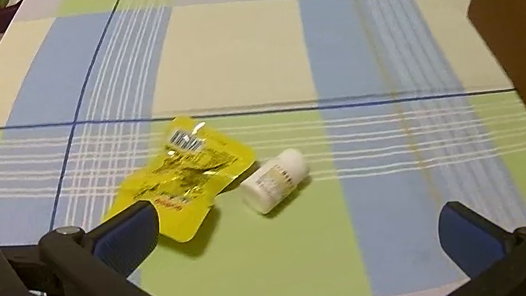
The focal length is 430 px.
After trading the spots of the small white bottle at (274,181) and the yellow foil packet at (179,178), which way would the yellow foil packet at (179,178) have moved in the picture, left or right?
right

If this photo were mirrored horizontally, which would appear on the left, the yellow foil packet at (179,178) or the small white bottle at (274,181)?
the small white bottle

